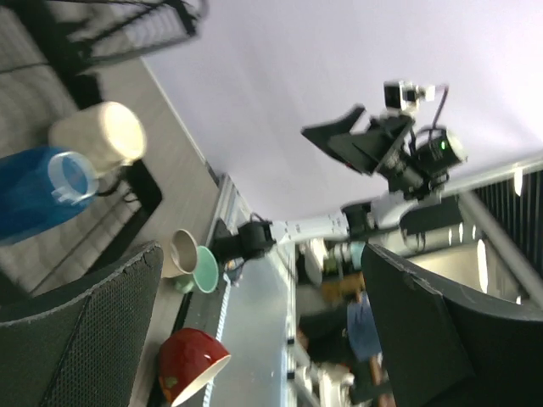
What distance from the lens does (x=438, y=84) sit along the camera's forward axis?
2.847ft

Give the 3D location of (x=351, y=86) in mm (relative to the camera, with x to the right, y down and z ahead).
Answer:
(211, -315, 882)

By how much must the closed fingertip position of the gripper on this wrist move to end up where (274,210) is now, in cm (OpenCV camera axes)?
(1.1, 0.0, 100.1)

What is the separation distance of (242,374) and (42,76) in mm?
698

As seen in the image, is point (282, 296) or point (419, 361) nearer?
point (419, 361)

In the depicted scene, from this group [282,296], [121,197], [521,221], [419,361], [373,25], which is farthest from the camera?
[521,221]

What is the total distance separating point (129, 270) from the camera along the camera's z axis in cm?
11.0

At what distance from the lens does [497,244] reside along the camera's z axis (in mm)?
4239

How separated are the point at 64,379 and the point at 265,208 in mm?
1070

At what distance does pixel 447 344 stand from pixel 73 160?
0.35m

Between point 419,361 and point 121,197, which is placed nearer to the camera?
point 419,361

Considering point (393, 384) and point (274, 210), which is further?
point (274, 210)

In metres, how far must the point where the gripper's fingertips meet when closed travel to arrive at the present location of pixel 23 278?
0.36

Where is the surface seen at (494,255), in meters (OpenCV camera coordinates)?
(2.834, 0.643, 4.212)

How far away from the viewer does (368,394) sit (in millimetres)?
1183

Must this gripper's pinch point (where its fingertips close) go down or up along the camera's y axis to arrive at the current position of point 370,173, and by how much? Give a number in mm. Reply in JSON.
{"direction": "up", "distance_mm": 65}

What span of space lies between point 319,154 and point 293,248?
0.65 metres

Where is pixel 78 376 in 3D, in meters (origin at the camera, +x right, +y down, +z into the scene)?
(-0.047, 0.041, 0.080)

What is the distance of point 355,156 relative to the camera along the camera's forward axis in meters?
0.47

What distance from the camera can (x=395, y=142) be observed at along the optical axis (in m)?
0.48

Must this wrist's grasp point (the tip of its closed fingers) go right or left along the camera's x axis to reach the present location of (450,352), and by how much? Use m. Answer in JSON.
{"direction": "right", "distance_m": 0.046}

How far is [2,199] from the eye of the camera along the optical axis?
0.974 ft

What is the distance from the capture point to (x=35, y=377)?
0.07 meters

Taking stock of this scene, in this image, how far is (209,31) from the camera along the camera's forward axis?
811 mm

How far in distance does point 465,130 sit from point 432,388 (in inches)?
40.62

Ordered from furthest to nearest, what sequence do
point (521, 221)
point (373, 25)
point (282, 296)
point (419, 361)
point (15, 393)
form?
point (521, 221), point (282, 296), point (373, 25), point (419, 361), point (15, 393)

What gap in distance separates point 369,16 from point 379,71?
0.443ft
